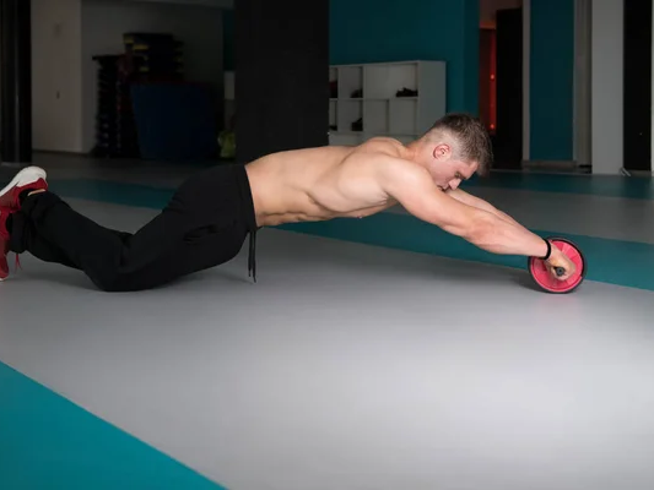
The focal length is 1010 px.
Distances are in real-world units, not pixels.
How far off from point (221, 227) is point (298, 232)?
8.39ft

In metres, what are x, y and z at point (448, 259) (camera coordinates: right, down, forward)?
(0.63, 0.07, 5.25)

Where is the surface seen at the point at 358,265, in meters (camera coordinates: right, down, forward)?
(0.16, 0.10, 5.01)

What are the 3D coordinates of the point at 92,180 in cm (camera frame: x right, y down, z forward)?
(-260, -71, 1123)

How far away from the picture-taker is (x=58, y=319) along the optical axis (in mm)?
3671

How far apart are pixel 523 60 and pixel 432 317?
11.7m

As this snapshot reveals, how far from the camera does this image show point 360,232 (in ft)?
21.4

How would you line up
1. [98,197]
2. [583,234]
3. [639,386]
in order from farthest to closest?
[98,197] > [583,234] > [639,386]

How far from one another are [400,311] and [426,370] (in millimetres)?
873

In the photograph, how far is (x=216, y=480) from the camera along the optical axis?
2.06 m

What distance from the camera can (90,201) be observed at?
851 centimetres

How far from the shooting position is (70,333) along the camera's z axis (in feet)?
11.2

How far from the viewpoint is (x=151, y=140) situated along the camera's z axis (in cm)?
1658

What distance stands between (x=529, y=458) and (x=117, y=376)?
48.6 inches

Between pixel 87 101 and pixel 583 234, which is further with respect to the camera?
pixel 87 101

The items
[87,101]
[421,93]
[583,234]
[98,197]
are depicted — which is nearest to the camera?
[583,234]

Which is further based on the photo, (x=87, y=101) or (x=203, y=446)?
(x=87, y=101)

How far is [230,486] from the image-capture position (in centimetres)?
203

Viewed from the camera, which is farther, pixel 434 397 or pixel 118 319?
pixel 118 319

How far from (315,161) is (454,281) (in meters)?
0.90

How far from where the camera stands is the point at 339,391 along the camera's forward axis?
2.72 metres

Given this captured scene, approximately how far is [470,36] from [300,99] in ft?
19.6

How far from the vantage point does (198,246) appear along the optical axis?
403 cm
